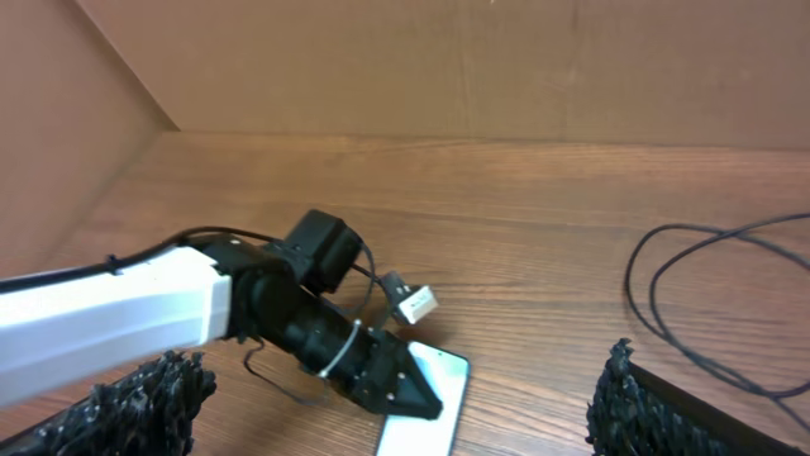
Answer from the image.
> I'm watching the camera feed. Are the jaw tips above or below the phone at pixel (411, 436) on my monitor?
Above.
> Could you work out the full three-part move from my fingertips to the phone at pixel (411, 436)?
Right by 0.9 cm, down by 29.7 cm, forward by 21.9 cm.
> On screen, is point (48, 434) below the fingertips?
Yes.
